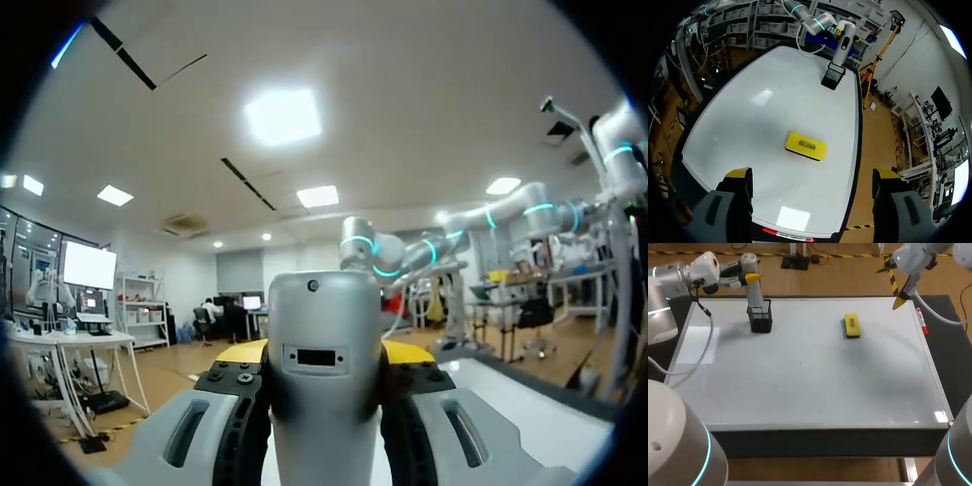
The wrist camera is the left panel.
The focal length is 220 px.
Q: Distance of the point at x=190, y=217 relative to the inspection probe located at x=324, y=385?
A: 4.33 metres
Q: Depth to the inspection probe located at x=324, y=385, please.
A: 0.07 metres
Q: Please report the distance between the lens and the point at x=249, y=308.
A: 4.73 metres
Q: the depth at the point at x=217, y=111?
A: 1.46 metres
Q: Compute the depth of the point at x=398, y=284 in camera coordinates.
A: 1.63 metres
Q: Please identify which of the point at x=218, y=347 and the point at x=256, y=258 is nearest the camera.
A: the point at x=218, y=347
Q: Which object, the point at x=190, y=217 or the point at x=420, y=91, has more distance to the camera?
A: the point at x=190, y=217
